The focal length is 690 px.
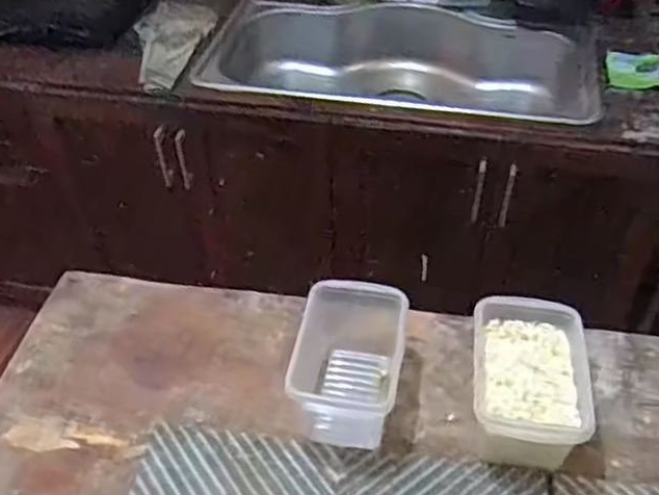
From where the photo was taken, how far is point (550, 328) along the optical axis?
71.7 cm

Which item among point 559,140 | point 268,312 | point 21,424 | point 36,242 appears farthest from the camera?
point 36,242

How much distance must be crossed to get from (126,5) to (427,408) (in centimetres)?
135.9

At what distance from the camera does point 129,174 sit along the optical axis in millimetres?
1534

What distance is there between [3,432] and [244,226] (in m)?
0.895

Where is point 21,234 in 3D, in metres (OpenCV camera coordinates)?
(-0.832, -0.035, 1.846)

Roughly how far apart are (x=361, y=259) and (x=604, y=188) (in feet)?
1.728

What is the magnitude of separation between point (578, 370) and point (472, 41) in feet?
4.023

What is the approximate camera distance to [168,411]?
29.27 inches

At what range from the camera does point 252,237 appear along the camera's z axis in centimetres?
159.0

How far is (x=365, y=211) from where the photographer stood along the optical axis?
1511 mm

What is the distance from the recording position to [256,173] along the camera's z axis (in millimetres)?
1532

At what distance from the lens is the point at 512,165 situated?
134.1 cm

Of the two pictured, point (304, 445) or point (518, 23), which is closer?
point (304, 445)

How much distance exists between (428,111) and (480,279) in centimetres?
35.8

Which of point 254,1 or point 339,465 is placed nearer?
point 339,465

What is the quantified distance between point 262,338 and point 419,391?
0.639 ft

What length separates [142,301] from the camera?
2.833 feet

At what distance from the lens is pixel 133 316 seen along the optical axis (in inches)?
33.46

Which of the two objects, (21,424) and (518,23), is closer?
(21,424)

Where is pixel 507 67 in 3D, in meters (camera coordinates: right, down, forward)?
(0.440, -0.445, 1.687)

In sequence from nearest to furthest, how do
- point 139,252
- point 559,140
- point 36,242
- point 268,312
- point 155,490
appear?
point 155,490 → point 268,312 → point 559,140 → point 139,252 → point 36,242

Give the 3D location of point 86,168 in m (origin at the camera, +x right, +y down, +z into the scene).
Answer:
(-0.544, -0.176, 1.531)
